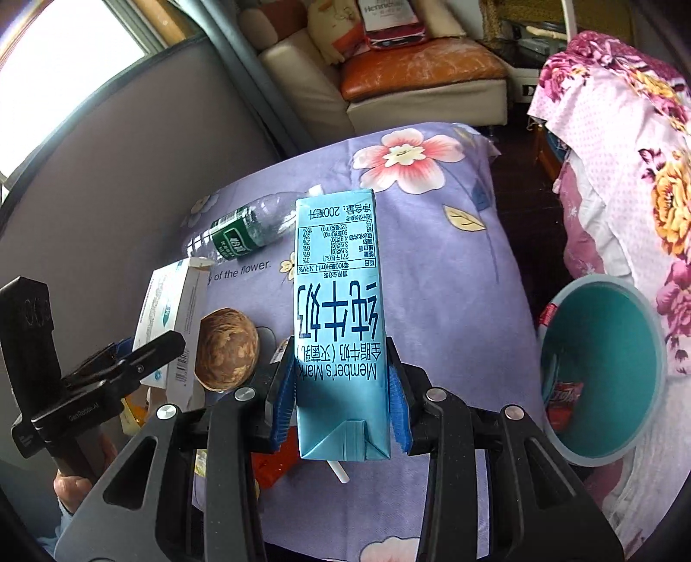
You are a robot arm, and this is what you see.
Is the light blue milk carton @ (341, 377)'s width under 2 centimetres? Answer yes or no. no
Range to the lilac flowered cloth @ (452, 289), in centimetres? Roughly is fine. 24 centimetres
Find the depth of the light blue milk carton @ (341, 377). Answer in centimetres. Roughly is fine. 10 centimetres
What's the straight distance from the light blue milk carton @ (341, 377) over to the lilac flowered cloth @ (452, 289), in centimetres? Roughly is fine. 18 centimetres
